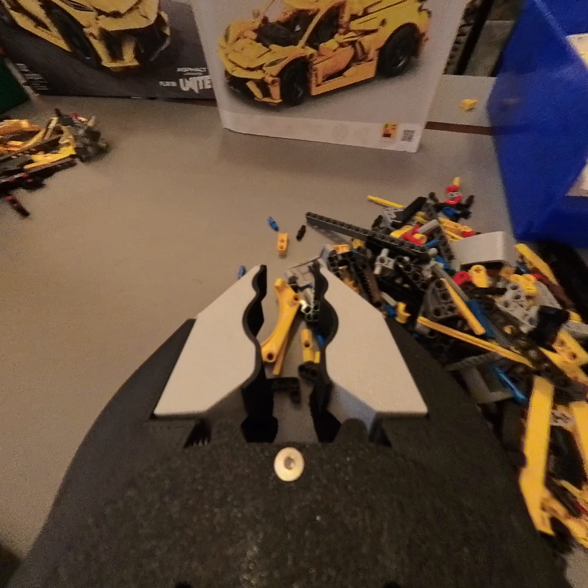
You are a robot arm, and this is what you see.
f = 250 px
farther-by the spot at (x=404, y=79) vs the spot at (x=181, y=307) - 0.048m
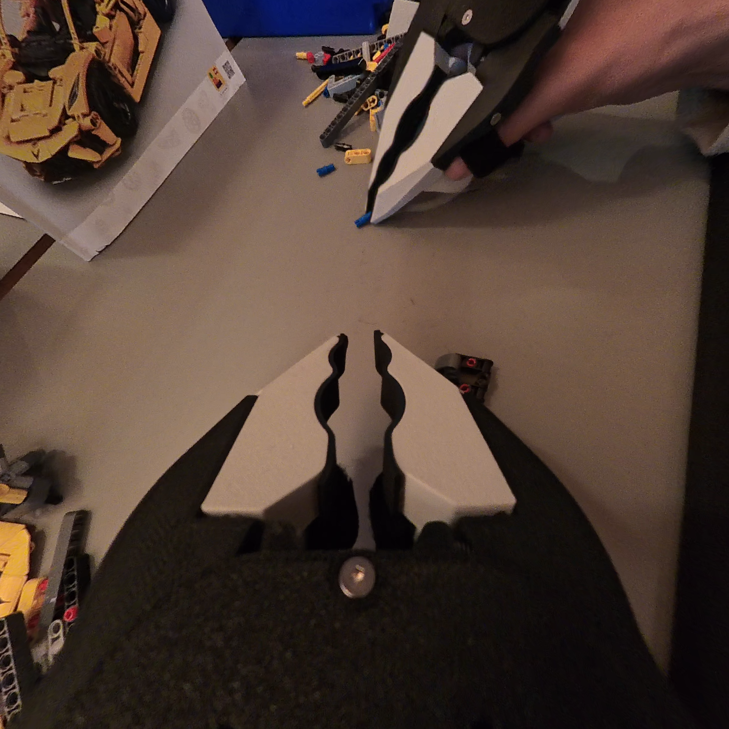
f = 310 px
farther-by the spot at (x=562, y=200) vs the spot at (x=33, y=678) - 0.074m
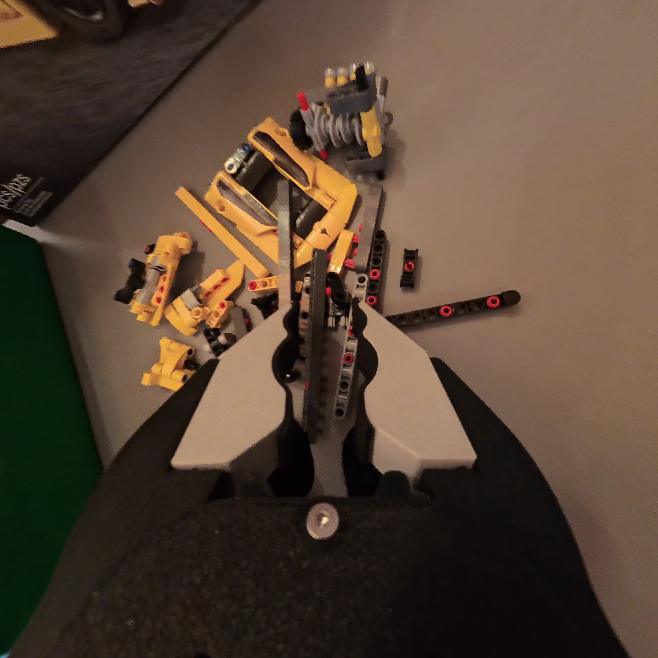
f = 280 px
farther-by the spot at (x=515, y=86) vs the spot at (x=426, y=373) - 0.075m
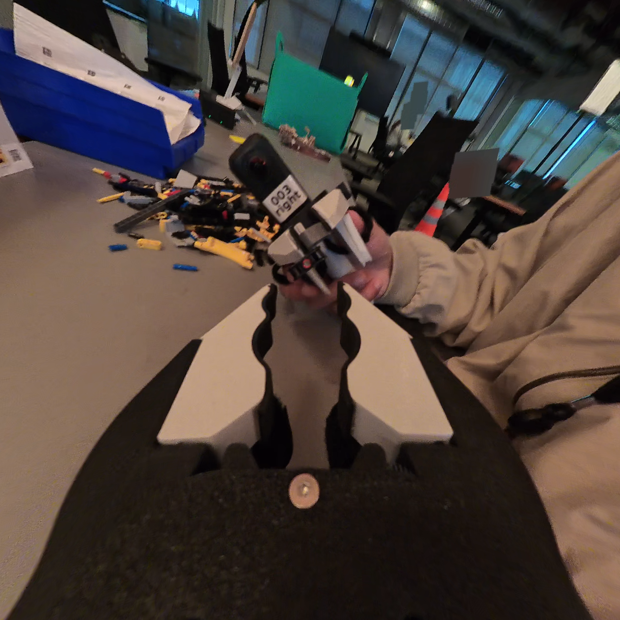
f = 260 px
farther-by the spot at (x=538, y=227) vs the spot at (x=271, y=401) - 0.248m
